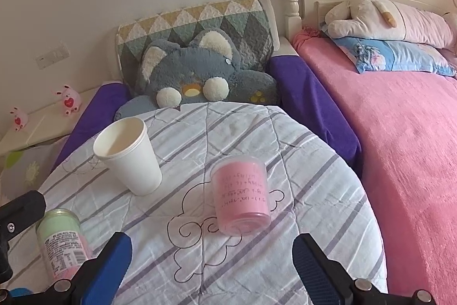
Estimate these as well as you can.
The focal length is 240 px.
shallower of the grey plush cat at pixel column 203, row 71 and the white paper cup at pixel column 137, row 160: the white paper cup
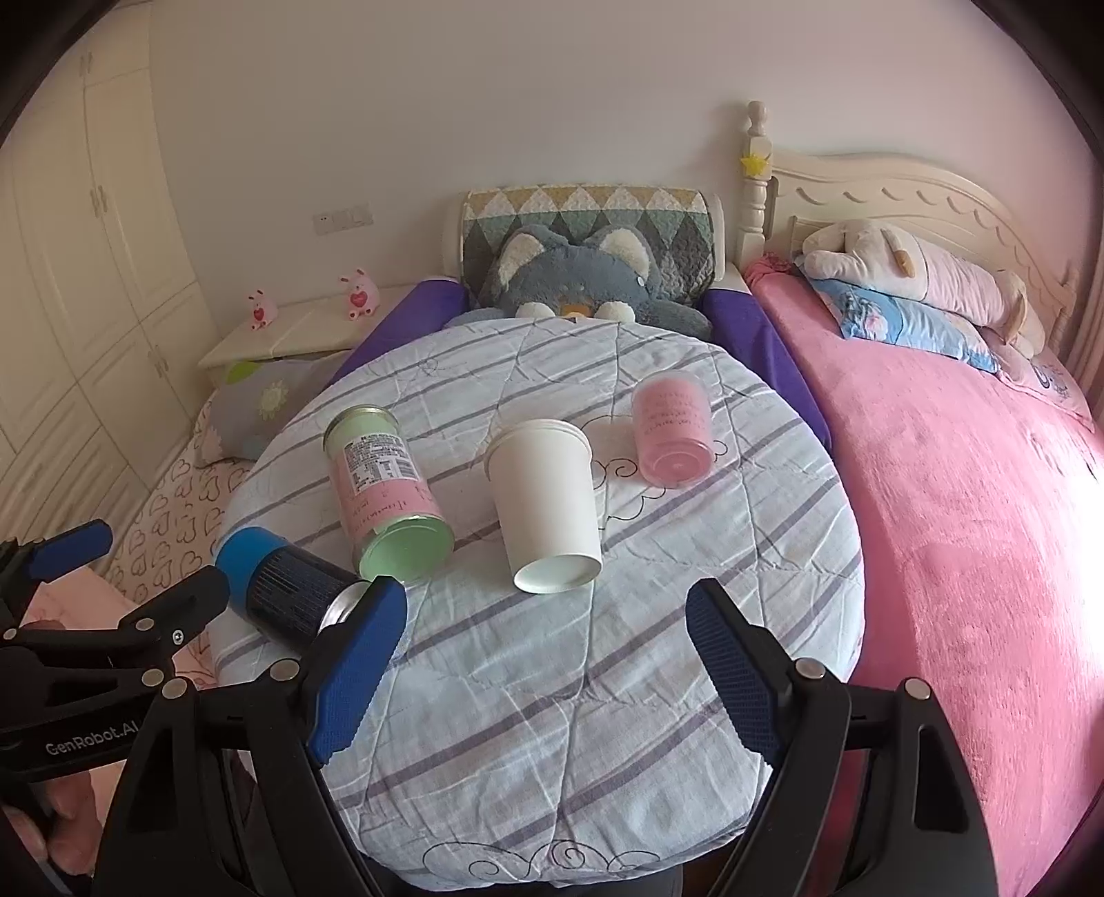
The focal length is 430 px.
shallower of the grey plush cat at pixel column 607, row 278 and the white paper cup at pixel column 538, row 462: the white paper cup
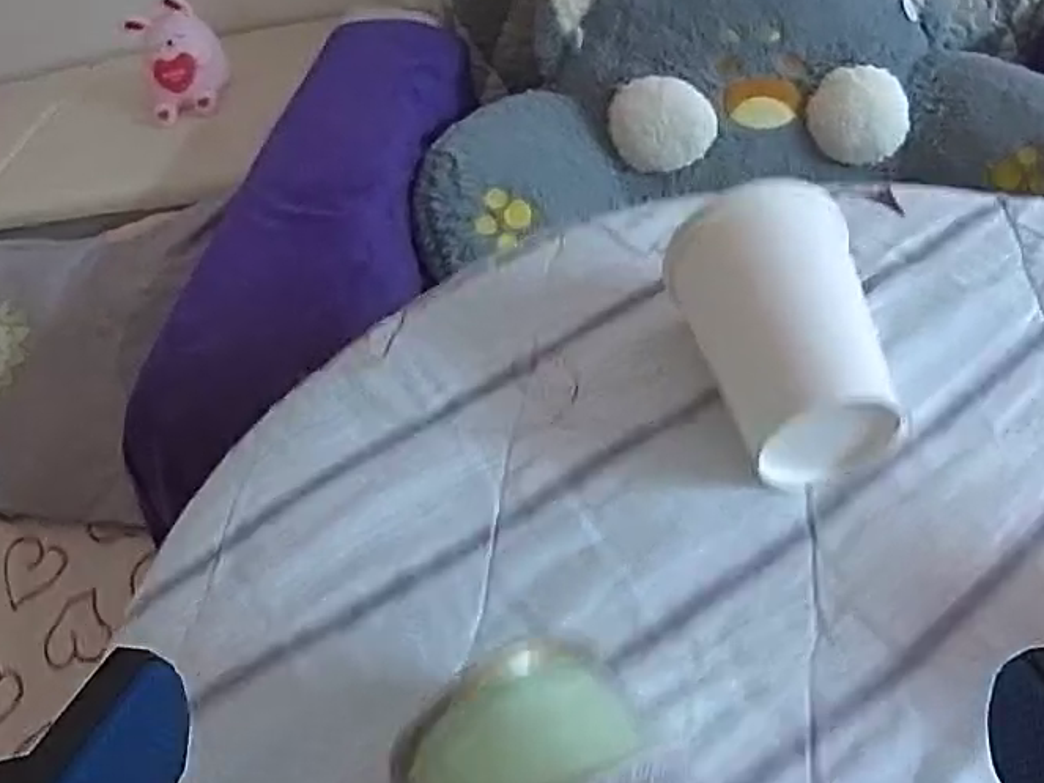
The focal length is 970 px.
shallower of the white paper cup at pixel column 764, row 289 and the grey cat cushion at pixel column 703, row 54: the white paper cup
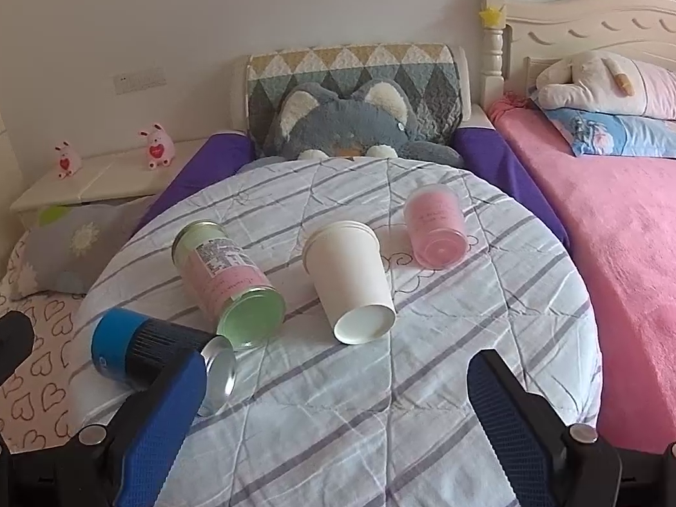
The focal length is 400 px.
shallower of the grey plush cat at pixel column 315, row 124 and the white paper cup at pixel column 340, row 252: the white paper cup
